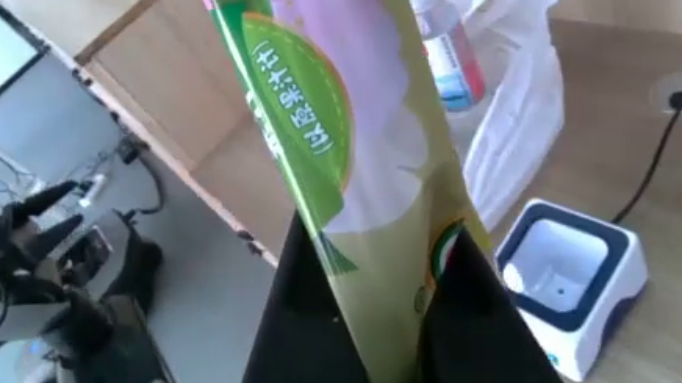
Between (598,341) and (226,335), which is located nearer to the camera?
(598,341)

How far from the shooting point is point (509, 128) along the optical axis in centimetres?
48.8

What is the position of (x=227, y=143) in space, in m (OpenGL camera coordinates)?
(-0.208, 0.088, -0.911)

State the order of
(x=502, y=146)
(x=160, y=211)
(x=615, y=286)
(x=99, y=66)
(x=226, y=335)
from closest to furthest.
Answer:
(x=615, y=286), (x=502, y=146), (x=99, y=66), (x=226, y=335), (x=160, y=211)

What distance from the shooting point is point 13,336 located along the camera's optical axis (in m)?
0.607

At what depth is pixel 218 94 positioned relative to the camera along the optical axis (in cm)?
86.3

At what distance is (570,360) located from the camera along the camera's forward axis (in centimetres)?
37.6

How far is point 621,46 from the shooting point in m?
0.602

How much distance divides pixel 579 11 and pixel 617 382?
44.1cm

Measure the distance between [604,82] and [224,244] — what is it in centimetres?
150.7

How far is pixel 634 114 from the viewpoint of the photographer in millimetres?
537

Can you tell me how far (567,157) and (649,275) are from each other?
0.157 metres

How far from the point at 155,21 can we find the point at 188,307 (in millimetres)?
1233

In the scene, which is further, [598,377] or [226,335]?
[226,335]

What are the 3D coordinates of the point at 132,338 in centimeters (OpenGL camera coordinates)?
(-29.3, -20.5, -69.3)

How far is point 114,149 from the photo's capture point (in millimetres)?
2542

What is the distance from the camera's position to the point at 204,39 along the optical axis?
31.96 inches
